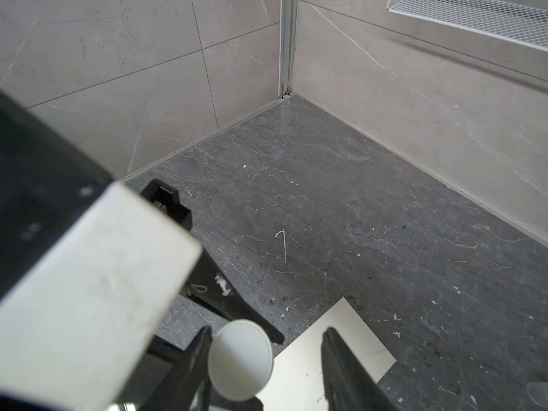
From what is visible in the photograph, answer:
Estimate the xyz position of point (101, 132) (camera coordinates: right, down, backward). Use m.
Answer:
(-0.413, -0.164, -0.542)

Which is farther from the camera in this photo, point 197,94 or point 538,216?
point 197,94

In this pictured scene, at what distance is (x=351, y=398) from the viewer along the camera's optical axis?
0.201ft

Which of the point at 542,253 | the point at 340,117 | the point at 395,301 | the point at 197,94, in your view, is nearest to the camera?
the point at 395,301

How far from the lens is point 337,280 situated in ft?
1.386

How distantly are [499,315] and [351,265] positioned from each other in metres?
0.244

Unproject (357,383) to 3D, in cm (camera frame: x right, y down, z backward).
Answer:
(2.3, 4.6, -6.4)

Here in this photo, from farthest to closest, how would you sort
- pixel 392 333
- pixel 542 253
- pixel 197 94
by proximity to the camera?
pixel 197 94, pixel 542 253, pixel 392 333

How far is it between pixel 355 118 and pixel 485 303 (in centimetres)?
50.6

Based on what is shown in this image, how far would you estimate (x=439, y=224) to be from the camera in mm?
490

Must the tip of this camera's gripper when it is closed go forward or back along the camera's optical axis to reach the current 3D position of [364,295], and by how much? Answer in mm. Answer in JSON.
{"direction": "forward", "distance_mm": 314}

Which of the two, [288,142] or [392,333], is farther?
[288,142]

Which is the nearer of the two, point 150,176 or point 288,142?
point 150,176

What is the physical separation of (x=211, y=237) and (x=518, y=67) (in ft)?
2.027

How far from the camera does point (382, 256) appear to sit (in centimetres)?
44.9

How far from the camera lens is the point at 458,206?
516 millimetres

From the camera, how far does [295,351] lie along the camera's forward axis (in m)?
0.357

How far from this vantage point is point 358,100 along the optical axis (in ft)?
2.133

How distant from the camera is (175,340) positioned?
0.366m

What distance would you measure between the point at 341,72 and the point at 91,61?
0.596 m

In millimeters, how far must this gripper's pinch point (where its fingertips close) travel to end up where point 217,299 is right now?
36

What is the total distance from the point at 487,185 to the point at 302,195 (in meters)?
0.403

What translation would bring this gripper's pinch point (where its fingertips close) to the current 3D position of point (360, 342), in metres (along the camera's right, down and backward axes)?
(0.138, 0.152, -0.270)

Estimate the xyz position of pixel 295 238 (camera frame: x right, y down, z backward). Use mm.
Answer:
(42, 64, -472)

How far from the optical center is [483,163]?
19.72 inches

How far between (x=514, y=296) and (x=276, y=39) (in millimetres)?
808

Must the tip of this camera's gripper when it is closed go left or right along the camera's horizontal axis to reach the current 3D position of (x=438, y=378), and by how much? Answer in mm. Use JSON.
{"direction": "right", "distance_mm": 243}
